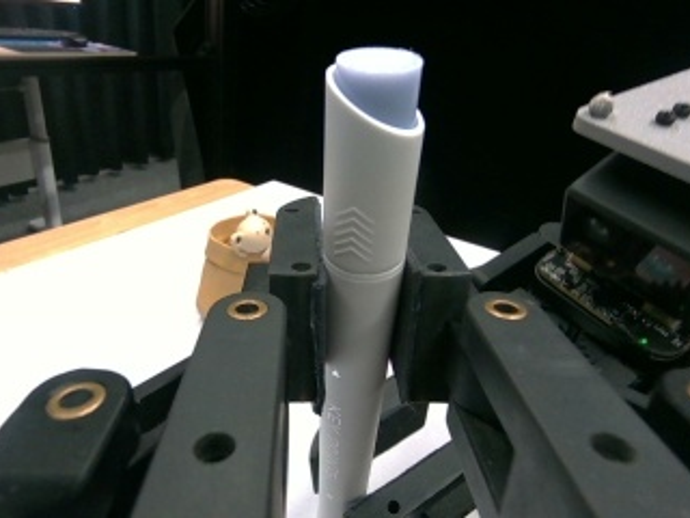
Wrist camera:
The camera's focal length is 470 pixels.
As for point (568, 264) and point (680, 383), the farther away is point (568, 264).
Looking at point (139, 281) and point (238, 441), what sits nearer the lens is point (238, 441).
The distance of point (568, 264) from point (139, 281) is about thirty-eight centimetres.
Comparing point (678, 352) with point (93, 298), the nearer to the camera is point (678, 352).
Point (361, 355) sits ten centimetres from the camera.
